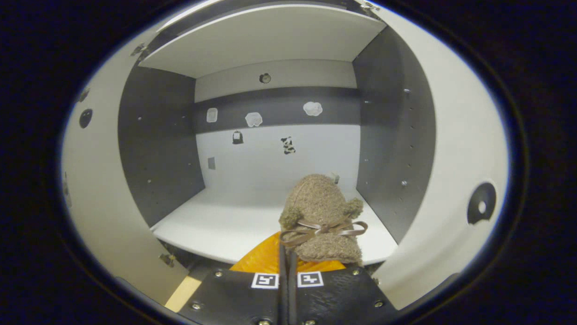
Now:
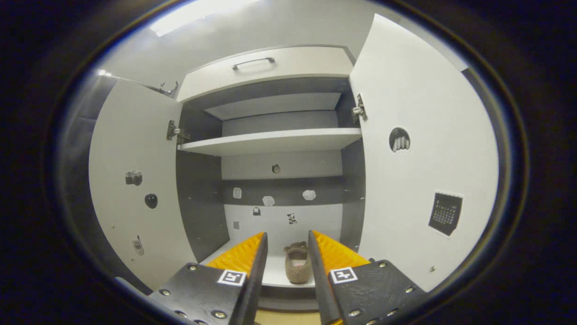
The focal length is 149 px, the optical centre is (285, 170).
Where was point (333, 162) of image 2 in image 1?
[344, 73]
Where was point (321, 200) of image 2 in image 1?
[330, 117]
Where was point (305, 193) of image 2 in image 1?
[306, 105]
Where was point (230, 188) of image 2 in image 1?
[203, 110]
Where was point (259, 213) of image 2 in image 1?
[241, 139]
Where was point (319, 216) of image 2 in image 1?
[328, 142]
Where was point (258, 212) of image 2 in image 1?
[240, 139]
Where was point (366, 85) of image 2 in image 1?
out of view
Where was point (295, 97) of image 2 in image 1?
out of view
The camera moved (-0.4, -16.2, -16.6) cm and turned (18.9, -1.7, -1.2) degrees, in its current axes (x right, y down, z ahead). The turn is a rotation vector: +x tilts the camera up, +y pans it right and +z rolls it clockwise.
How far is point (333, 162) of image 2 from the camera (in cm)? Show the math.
Match in image 1: (344, 73)
Lens distortion: too large to triangulate
Depth by eye ≈ 56.1 cm
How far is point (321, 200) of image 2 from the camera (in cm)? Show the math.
Match in image 1: (330, 117)
Lens distortion: too large to triangulate
Depth by eye ≈ 55.8 cm
